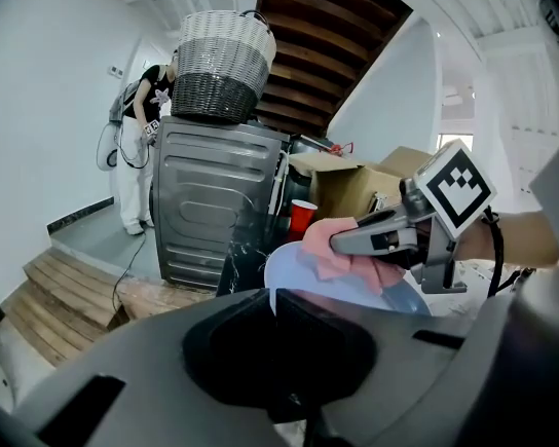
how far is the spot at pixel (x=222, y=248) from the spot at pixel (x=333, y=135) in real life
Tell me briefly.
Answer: About 2283 mm.
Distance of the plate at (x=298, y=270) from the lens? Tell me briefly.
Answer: Estimated at 253 mm.
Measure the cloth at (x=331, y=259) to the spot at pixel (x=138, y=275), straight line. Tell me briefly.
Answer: Roughly 1059 mm in a straight line.
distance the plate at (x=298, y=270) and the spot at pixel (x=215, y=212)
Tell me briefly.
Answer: roughly 490 mm
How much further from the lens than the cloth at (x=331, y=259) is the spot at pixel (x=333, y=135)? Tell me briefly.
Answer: The spot at pixel (x=333, y=135) is farther by 1869 mm.
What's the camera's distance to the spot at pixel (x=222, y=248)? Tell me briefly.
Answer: Its depth is about 692 mm.
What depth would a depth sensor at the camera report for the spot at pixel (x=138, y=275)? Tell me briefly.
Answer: It's about 703 mm away.
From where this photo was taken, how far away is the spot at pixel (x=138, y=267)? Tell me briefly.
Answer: That's 755 mm.
